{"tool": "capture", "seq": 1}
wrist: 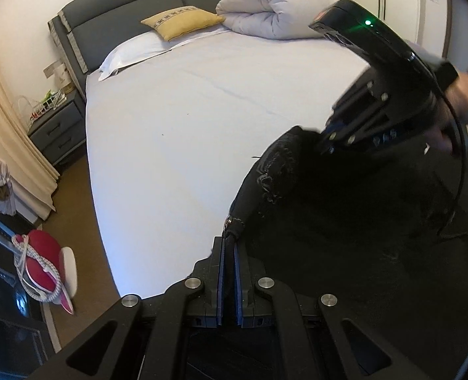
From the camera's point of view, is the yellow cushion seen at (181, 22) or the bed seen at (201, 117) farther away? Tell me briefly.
Looks like the yellow cushion.
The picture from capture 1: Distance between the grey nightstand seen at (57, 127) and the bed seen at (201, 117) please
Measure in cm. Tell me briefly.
I get 127.5 centimeters.
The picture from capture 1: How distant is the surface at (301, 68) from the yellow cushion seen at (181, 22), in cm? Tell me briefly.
My estimate is 83.5 centimeters.
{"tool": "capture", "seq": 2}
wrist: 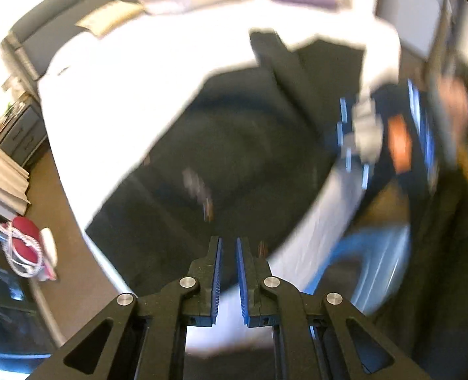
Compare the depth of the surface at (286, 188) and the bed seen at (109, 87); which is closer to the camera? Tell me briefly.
The surface at (286, 188) is closer.
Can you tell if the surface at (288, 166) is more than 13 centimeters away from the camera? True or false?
True
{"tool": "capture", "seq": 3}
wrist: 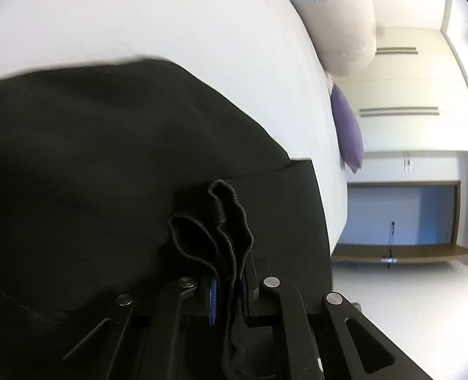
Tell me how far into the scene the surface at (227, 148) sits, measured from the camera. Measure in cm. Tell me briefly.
Looks like 16.3 centimeters.
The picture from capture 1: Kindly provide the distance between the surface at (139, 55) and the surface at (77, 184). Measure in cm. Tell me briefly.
Best guess: 100.4 centimeters.
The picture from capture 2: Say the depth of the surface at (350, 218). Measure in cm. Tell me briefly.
Close to 21.2 centimeters.
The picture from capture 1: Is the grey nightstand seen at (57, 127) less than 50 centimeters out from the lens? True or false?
False
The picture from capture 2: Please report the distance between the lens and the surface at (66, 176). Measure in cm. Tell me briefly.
The camera is 37.4 centimeters from the surface at (66, 176).
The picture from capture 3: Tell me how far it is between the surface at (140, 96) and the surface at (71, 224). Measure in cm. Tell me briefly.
It comes to 8.4 centimeters.
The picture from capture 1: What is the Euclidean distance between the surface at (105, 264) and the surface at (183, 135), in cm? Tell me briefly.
Roughly 87.6 centimeters.
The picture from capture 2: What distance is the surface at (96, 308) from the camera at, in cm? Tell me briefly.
78.4 centimeters or so.
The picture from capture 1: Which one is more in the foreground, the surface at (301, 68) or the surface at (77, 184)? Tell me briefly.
the surface at (301, 68)
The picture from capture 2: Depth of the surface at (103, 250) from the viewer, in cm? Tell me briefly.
Around 24.7 centimeters.
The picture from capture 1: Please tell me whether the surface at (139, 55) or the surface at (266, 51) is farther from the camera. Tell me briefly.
The surface at (139, 55), by depth.
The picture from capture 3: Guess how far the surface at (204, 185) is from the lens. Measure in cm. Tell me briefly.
It's about 14.4 centimeters away.
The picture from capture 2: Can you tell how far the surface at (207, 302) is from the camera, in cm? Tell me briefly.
6.7 centimeters, roughly.
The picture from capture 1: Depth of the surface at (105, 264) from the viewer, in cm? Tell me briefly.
The camera is 86.5 centimeters from the surface at (105, 264).
